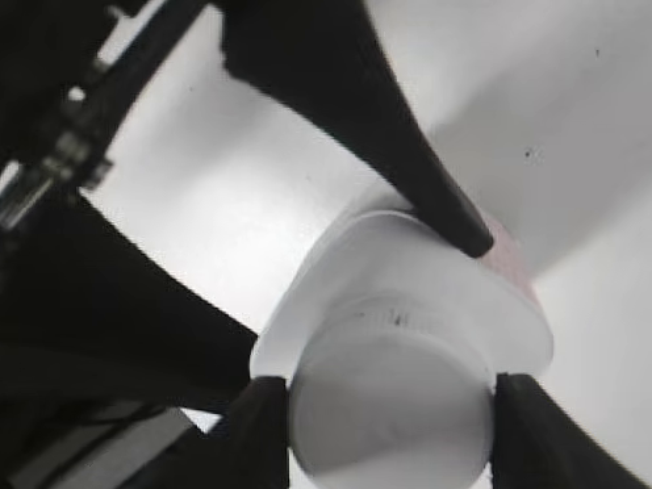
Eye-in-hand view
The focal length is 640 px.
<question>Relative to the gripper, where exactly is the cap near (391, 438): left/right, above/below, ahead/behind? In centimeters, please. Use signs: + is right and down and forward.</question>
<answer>[-0.1, 0.0, -0.4]</answer>
